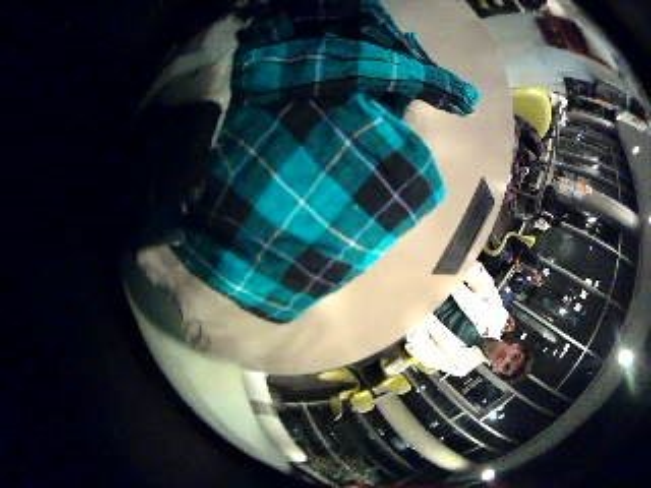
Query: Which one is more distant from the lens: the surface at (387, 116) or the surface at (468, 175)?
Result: the surface at (468, 175)
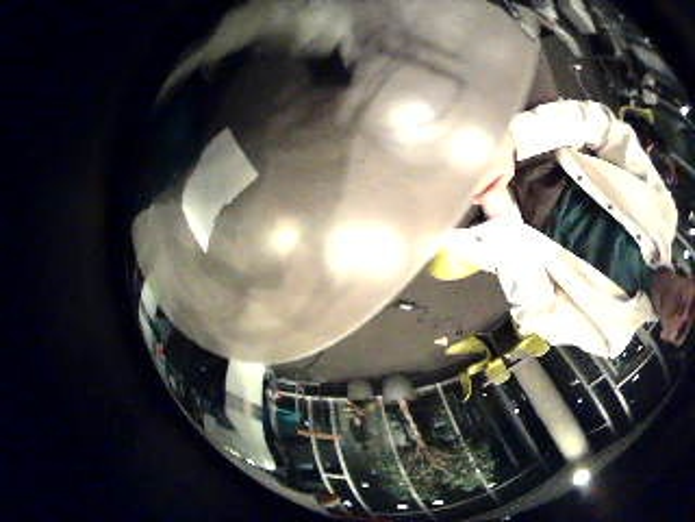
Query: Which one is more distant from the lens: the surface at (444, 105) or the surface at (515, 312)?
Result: the surface at (515, 312)
